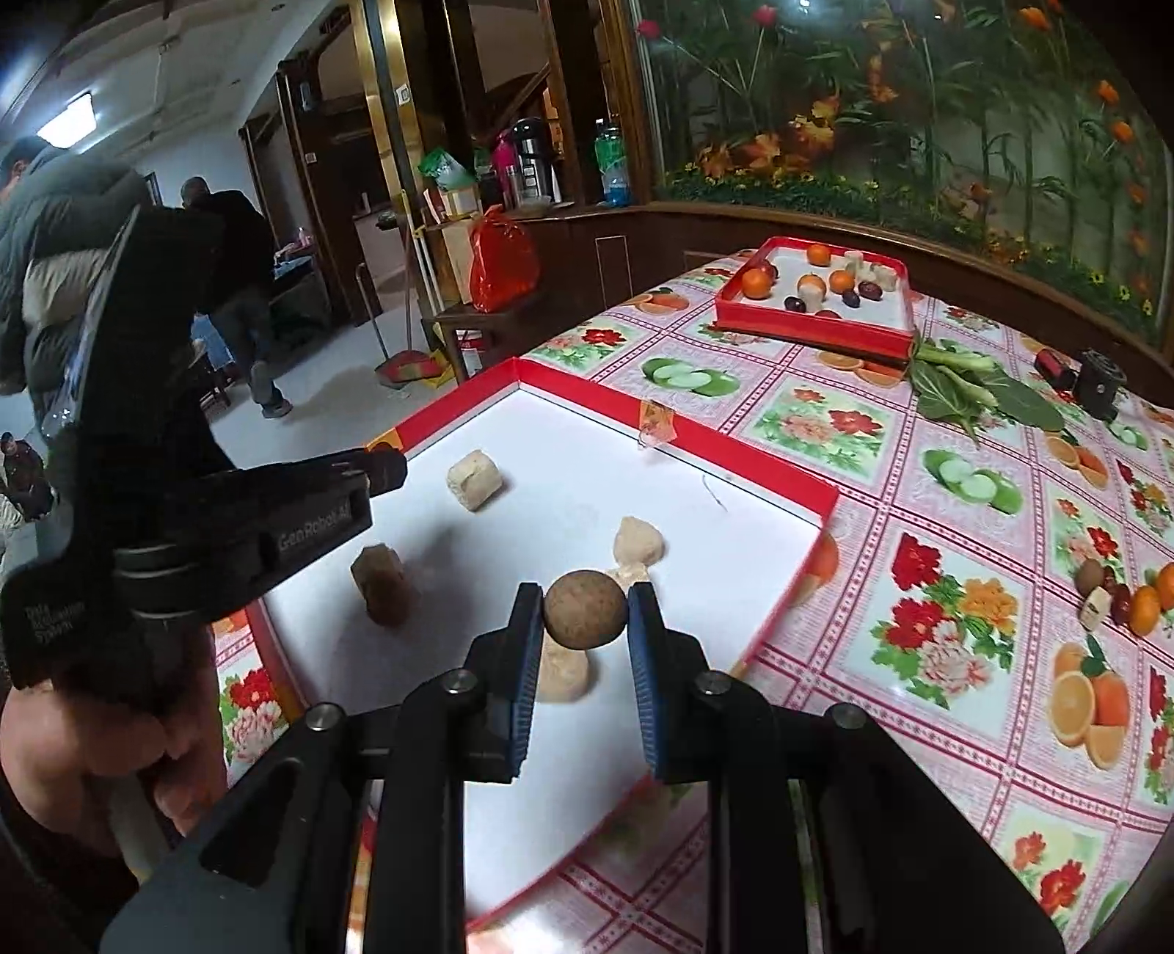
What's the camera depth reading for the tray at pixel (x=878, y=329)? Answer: 12.5 inches
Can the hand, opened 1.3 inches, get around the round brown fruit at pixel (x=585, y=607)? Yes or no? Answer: Yes
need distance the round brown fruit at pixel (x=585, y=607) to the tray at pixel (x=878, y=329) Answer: 14.8 inches
